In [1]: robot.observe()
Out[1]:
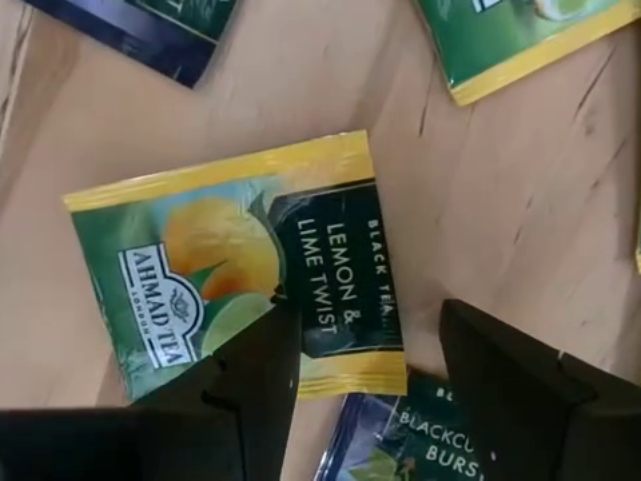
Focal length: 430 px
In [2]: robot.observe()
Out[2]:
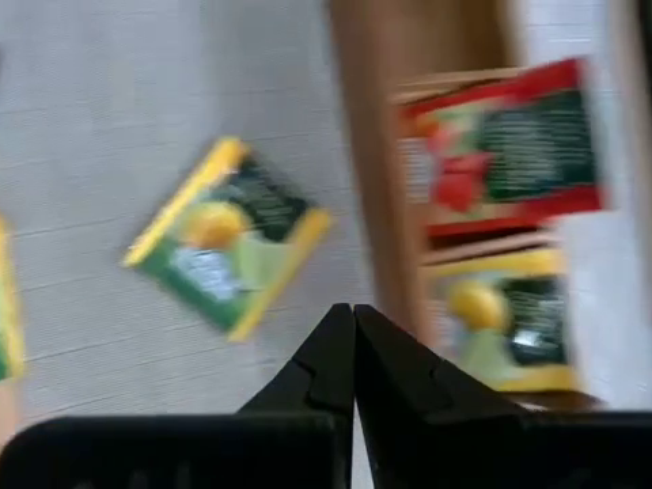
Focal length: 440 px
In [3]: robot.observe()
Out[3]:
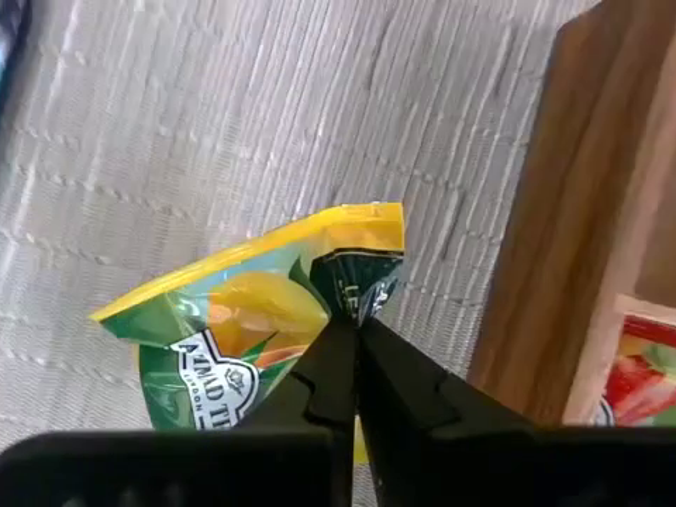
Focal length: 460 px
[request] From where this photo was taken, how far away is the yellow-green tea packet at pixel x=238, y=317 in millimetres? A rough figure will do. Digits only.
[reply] 110
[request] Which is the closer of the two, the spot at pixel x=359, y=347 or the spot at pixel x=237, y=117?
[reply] spot at pixel x=359, y=347
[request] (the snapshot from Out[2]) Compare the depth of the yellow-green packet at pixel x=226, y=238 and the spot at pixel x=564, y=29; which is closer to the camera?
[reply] yellow-green packet at pixel x=226, y=238
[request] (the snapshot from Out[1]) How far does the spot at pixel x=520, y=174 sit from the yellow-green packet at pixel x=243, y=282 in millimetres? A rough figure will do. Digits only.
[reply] 74
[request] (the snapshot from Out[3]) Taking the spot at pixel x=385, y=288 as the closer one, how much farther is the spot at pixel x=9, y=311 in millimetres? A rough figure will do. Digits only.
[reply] 22
